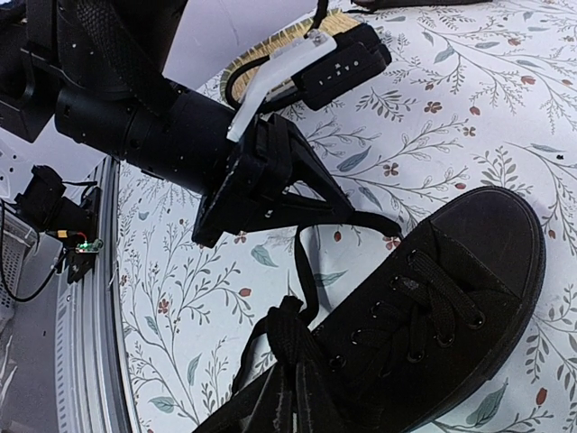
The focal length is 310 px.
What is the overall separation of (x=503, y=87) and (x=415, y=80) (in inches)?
3.57

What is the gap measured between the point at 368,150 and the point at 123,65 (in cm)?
20.6

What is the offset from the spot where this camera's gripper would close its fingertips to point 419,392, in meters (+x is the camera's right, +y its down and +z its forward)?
(0.059, 0.030, 0.024)

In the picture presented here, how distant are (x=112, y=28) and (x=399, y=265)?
0.163m

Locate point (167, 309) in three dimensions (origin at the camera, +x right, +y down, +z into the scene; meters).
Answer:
(-0.115, 0.089, 0.265)

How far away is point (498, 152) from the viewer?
0.635 ft

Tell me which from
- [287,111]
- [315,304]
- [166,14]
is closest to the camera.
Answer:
[166,14]

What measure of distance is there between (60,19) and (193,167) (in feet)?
0.333

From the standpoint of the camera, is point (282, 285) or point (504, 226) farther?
point (282, 285)

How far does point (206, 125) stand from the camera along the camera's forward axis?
0.513ft

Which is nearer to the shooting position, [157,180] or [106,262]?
[106,262]

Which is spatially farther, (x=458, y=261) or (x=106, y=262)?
(x=106, y=262)

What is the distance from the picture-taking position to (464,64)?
255 millimetres

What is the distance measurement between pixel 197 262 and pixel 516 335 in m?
0.256

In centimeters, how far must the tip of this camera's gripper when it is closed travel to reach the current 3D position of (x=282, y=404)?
2.7

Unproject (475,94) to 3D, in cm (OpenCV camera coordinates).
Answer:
(16.9, -11.0, 23.0)

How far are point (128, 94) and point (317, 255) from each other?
0.539 feet

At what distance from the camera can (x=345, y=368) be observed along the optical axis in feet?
0.401

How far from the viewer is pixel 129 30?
0.281 feet

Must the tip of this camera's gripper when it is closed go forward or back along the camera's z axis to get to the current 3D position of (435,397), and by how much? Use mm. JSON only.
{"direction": "forward", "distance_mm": 21}

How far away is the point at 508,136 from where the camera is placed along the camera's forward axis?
195 mm

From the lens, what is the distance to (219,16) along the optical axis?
1.676 feet

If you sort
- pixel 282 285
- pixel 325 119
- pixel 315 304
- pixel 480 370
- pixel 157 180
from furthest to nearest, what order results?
pixel 157 180 > pixel 325 119 > pixel 282 285 > pixel 315 304 > pixel 480 370

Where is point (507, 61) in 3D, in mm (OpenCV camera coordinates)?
(220, -155, 230)

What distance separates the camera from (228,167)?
5.96 inches

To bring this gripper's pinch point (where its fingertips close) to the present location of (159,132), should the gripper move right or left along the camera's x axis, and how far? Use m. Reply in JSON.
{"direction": "left", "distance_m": 0.070}

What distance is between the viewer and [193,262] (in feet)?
0.920
